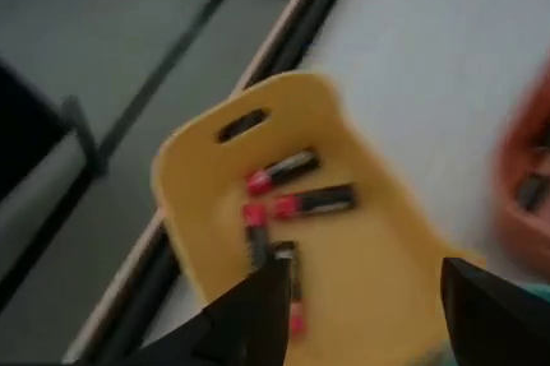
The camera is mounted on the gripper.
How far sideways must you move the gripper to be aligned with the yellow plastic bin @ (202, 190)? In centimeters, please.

Left: 8.0 centimeters.

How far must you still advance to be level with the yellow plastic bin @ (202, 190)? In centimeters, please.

Around 12.4 centimeters.

